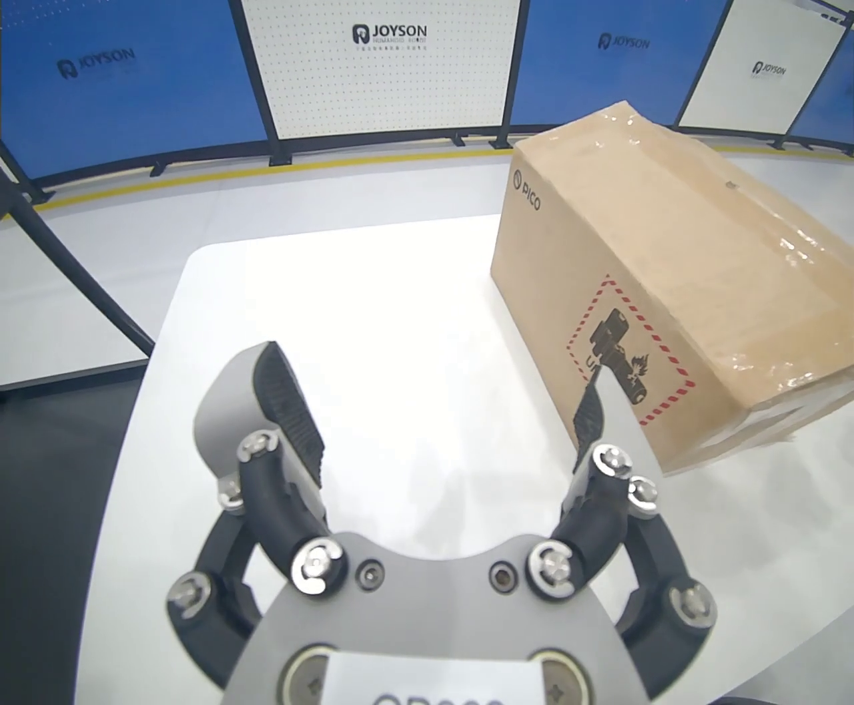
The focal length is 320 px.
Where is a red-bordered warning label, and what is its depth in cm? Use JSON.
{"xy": [612, 334], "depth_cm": 22.4}
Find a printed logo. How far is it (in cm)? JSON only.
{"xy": [387, 37], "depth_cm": 167.7}
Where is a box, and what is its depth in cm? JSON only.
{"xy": [642, 256], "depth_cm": 20.8}
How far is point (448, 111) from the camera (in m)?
2.066
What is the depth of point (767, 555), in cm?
23.6
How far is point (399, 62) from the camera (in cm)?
178.3
